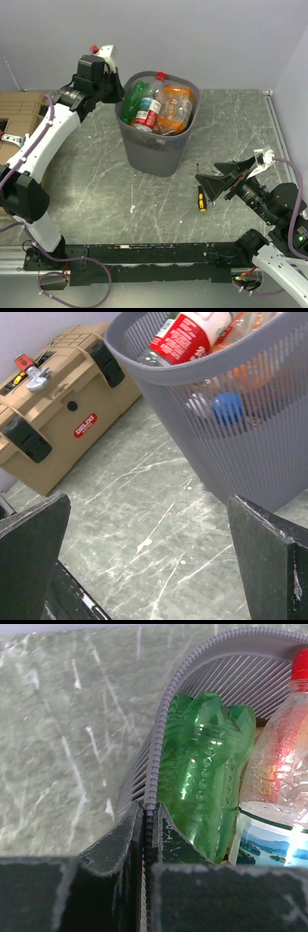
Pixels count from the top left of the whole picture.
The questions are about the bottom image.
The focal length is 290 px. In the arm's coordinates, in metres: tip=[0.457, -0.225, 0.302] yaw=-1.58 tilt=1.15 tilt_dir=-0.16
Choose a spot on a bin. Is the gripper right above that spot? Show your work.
Bin: pixel (227, 646)
Where the gripper would land: (96, 830)
Offset right in the picture ≈ 0.042 m
Offset up in the picture ≈ 0.098 m
Picture right, in the arm's axes = (cos(yaw), sin(yaw)) = (cos(-1.58), sin(-1.58)) = (-0.009, -1.000)
Picture up, in the arm's axes = (-sin(yaw), cos(yaw)) = (1.000, -0.009)
Move = offset right * picture right + offset up * picture up = 0.042 * (-0.009, -1.000) + 0.098 * (1.000, -0.009) = (0.098, -0.043) m
Target = tip + move = (0.457, -0.225) + (0.098, -0.043) = (0.555, -0.268) m
Length of the move = sqrt(0.098^2 + (-0.043)^2) = 0.107 m
Lined up (within 0.02 m)? 0.107 >= 0.02, so no
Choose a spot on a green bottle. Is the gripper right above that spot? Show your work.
Green bottle: pixel (202, 772)
Where the gripper would land: (96, 830)
Offset right in the picture ≈ 0.033 m
Offset up in the picture ≈ 0.023 m
Picture right, in the arm's axes = (cos(yaw), sin(yaw)) = (cos(-1.58), sin(-1.58)) = (-0.009, -1.000)
Picture up, in the arm's axes = (-sin(yaw), cos(yaw)) = (1.000, -0.009)
Move = offset right * picture right + offset up * picture up = 0.033 * (-0.009, -1.000) + 0.023 * (1.000, -0.009) = (0.023, -0.033) m
Target = tip + move = (0.457, -0.225) + (0.023, -0.033) = (0.480, -0.258) m
Length of the move = sqrt(0.023^2 + (-0.033)^2) = 0.040 m
Lined up (within 0.02 m)? 0.040 >= 0.02, so no
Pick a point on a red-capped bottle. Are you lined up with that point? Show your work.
Red-capped bottle: pixel (301, 758)
Where the gripper would land: (96, 830)
Offset right in the picture ≈ 0.084 m
Offset up in the picture ≈ 0.030 m
Picture right, in the arm's axes = (cos(yaw), sin(yaw)) = (cos(-1.58), sin(-1.58)) = (-0.009, -1.000)
Picture up, in the arm's axes = (-sin(yaw), cos(yaw)) = (1.000, -0.009)
Move = offset right * picture right + offset up * picture up = 0.084 * (-0.009, -1.000) + 0.030 * (1.000, -0.009) = (0.029, -0.084) m
Target = tip + move = (0.457, -0.225) + (0.029, -0.084) = (0.486, -0.309) m
Length of the move = sqrt(0.029^2 + (-0.084)^2) = 0.089 m
Lined up (within 0.02 m)? 0.089 >= 0.02, so no
